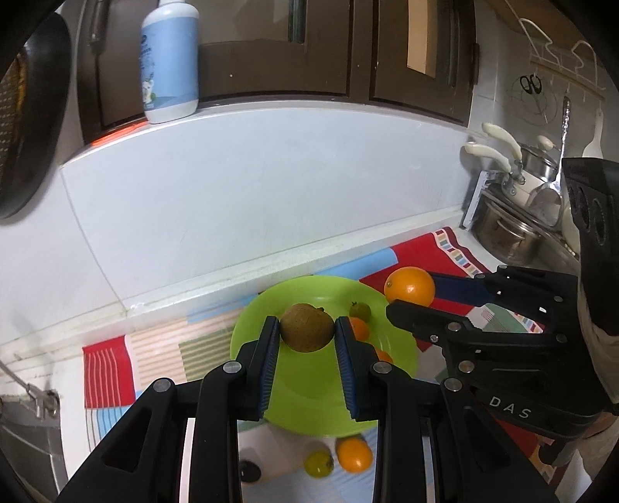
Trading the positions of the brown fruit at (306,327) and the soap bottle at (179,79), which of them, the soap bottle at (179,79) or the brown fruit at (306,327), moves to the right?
the soap bottle
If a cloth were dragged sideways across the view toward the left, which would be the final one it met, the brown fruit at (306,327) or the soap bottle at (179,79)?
the soap bottle
